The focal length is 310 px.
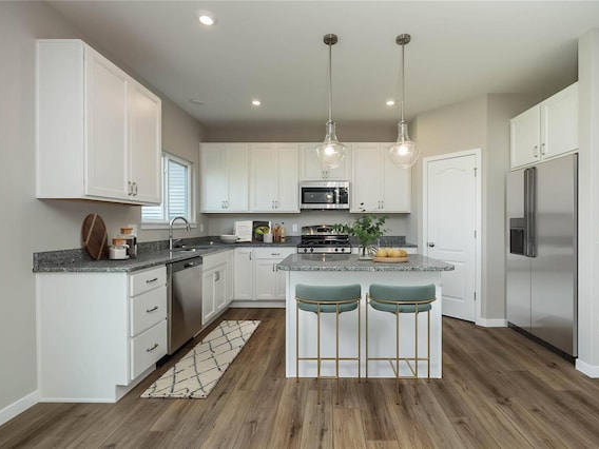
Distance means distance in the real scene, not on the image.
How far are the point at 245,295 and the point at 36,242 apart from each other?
8.79 feet

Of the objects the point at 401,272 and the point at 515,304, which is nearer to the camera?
the point at 401,272

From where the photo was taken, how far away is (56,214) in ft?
7.56

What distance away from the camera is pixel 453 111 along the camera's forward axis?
154 inches

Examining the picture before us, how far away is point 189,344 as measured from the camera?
320cm

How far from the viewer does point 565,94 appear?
2.70 metres

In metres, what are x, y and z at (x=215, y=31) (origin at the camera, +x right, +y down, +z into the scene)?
(-0.66, -1.54, 2.51)

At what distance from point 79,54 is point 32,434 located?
7.73 ft

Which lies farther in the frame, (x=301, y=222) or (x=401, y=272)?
(x=301, y=222)

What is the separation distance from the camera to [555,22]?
7.67 ft

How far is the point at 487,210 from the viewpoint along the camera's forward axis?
11.9ft

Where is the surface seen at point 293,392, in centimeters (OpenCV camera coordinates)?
(-4, 121, 226)

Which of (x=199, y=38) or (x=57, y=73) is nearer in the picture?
(x=57, y=73)

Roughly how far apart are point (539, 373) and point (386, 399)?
138 centimetres

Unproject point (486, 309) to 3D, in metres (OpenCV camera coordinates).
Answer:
(2.21, 1.00, 3.62)

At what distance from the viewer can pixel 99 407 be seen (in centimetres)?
212

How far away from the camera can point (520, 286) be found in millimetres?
3281

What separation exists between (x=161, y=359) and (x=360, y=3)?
3.23 metres

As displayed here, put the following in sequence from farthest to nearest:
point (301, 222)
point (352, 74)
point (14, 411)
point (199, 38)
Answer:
point (301, 222), point (352, 74), point (199, 38), point (14, 411)

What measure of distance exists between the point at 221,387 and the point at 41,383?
46.7 inches

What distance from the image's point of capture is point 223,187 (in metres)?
4.84

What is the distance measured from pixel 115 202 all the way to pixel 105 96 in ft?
2.73

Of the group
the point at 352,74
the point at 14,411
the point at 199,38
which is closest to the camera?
the point at 14,411
